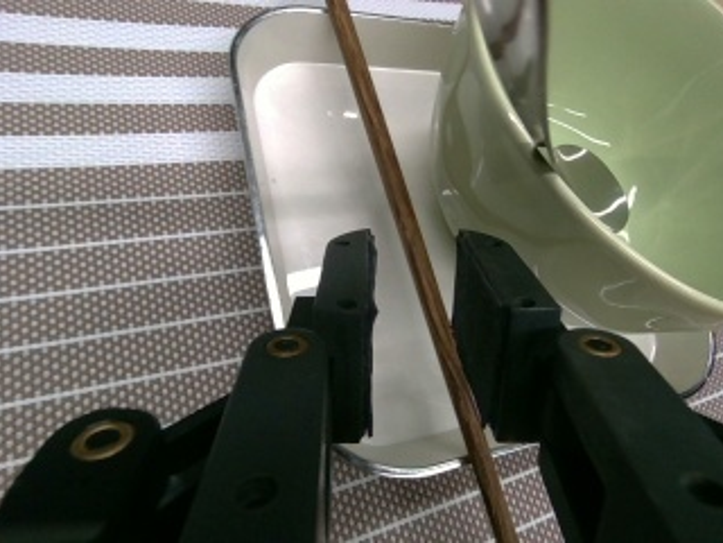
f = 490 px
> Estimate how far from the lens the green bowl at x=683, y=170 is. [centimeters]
17.0 centimeters
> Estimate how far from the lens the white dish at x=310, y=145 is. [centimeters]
16.3 centimeters
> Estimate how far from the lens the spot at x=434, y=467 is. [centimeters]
11.1 centimeters
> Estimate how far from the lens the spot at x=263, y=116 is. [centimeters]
16.2 centimeters
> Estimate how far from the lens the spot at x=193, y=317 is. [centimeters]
13.1 centimeters
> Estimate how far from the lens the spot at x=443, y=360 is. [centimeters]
11.8 centimeters
